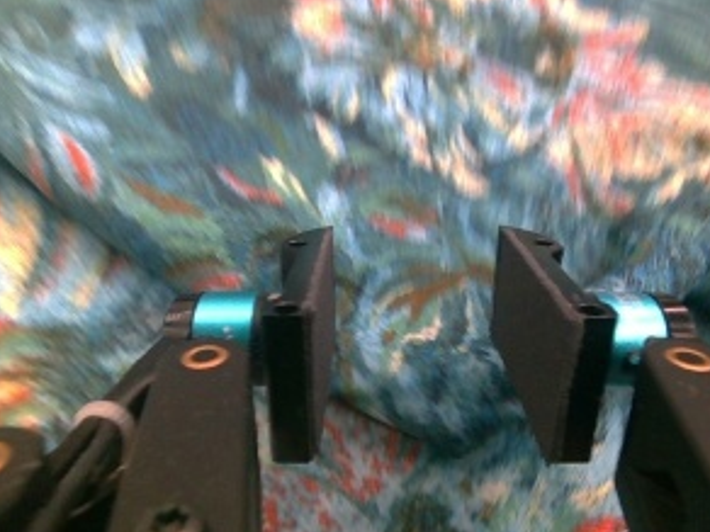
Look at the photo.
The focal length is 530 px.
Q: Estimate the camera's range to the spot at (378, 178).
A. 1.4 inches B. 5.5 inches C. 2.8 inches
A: B
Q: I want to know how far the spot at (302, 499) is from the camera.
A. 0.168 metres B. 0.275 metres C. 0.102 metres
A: C
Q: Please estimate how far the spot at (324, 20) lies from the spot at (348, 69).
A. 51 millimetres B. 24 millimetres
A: B
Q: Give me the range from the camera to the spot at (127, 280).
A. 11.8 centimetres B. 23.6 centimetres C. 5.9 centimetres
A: A
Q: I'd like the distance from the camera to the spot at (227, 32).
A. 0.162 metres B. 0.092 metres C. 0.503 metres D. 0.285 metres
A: A
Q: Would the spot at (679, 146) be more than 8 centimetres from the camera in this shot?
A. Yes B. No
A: A
